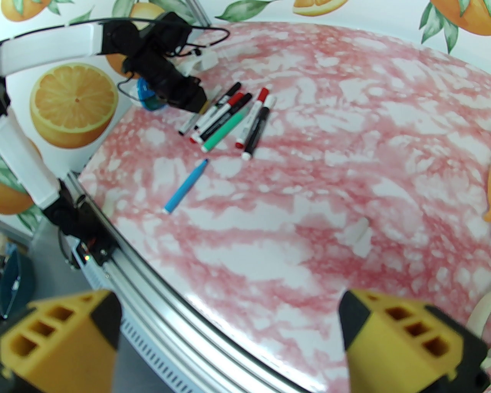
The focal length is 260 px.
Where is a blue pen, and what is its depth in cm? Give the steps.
Pixel: (178, 197)
Edge pixels: (165, 212), (208, 159)
Span in pixels = sqrt((208 - 165)**2 + (212 - 159)**2) = 68 px
True span ~ 12.1 cm
Distance = focal length * true span / span in pixels = 260 * 12.1 / 68 = 46.3 cm
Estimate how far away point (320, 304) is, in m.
0.28
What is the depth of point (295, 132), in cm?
41.8
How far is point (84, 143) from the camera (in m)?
0.72
